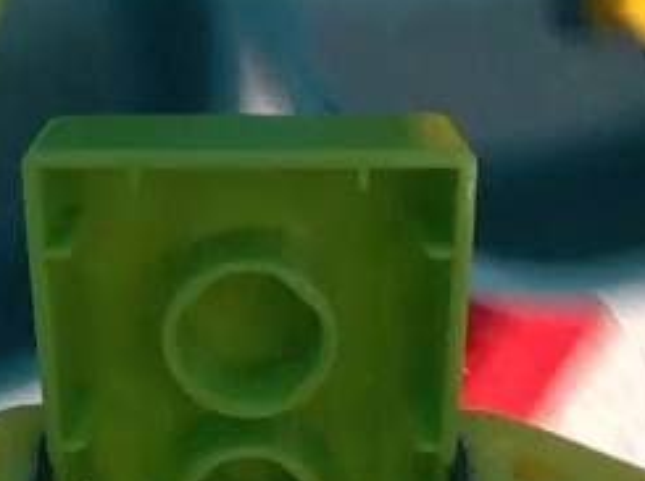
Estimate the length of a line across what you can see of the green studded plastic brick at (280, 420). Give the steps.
Real span: about 2.9 cm
Edges: (48, 420), (454, 420)
Apparent span = 454 - 48 = 406 px
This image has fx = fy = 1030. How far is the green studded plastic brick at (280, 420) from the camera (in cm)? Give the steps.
Depth = focal length * real span / apparent span = 1030 * 2.9 / 406 = 7.4 cm
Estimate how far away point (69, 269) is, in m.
0.075
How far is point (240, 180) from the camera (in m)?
0.074
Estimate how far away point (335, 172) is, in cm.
7.4
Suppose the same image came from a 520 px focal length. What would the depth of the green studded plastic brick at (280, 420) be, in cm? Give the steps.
Depth = focal length * real span / apparent span = 520 * 2.9 / 406 = 3.7 cm
